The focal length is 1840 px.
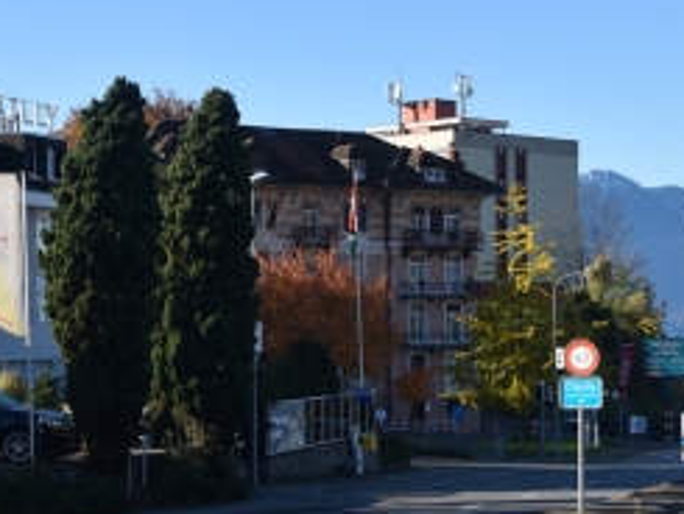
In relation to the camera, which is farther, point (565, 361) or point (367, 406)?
point (367, 406)

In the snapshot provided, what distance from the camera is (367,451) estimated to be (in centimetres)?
6054

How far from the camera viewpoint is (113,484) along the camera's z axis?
36807 millimetres

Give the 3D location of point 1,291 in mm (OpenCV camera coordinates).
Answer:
(-7080, 724, 38715)

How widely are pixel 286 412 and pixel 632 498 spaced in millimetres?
15677

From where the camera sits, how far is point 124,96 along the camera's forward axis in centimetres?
3946

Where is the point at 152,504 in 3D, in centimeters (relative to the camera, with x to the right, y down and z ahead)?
(-399, 520, 3904)

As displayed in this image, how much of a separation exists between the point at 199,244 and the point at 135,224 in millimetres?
6658

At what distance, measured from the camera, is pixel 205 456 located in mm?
41294

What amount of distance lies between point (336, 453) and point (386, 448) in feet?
21.5

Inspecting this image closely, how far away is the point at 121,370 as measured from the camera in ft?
127

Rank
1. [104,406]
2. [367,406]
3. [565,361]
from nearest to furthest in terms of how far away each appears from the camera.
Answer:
[565,361] < [104,406] < [367,406]

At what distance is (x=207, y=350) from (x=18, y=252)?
7722mm

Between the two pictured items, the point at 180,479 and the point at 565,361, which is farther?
the point at 180,479

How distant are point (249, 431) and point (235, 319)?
3.48 metres

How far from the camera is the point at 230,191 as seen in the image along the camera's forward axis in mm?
46680

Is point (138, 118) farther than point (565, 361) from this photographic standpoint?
Yes

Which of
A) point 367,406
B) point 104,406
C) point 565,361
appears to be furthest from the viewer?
point 367,406

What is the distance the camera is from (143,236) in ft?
129

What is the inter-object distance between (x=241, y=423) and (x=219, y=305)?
122 inches

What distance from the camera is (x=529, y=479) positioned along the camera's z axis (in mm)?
56578

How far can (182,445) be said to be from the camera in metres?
43.4

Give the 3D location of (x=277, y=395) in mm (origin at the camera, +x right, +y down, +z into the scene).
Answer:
(-1882, 4070, 54339)
